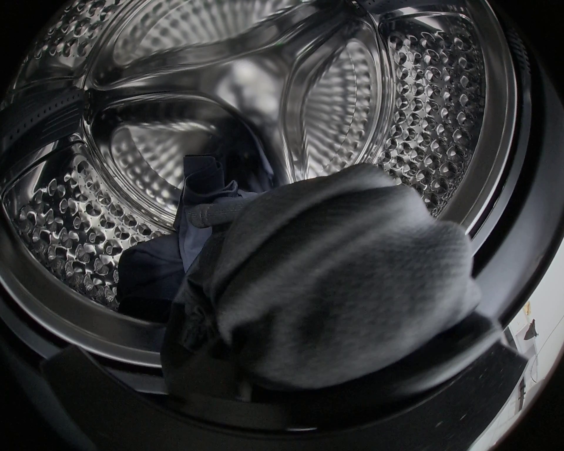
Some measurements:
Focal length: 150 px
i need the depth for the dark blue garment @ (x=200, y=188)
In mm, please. 218 millimetres
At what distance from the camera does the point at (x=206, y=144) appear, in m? 0.191 metres
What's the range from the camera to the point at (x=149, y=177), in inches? 7.3 inches
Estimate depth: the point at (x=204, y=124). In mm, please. 171 millimetres
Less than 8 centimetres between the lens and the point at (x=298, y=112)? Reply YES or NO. NO
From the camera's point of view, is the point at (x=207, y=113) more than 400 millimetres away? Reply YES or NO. NO
